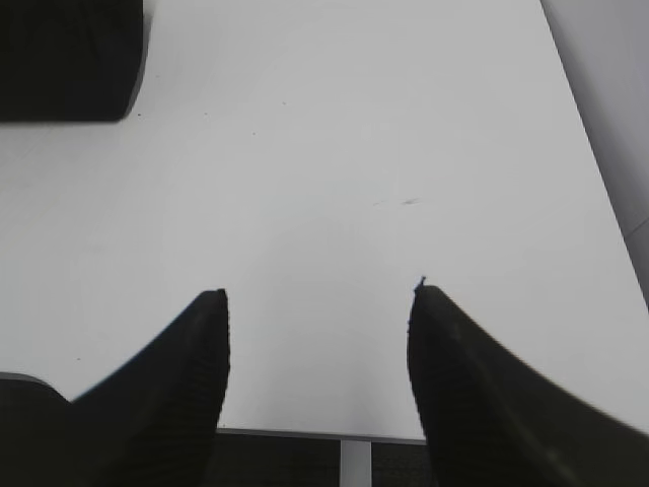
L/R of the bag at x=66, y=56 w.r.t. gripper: left
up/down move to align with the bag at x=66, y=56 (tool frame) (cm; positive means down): -3.4
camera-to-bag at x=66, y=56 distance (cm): 36.0
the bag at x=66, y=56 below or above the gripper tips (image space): above
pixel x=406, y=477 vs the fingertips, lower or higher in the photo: lower
